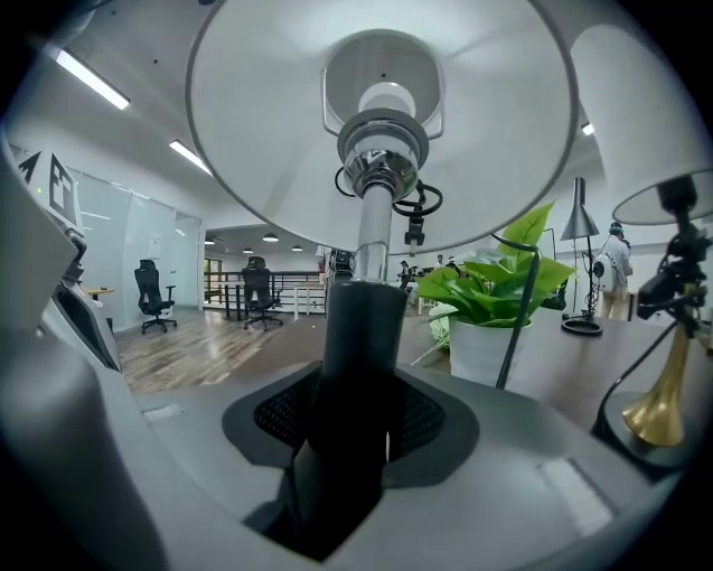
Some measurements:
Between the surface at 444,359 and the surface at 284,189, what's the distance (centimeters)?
32.9 centimetres

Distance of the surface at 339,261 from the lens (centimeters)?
219.1 centimetres

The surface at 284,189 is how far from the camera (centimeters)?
13.3 centimetres

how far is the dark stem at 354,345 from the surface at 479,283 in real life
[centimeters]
18.4 centimetres

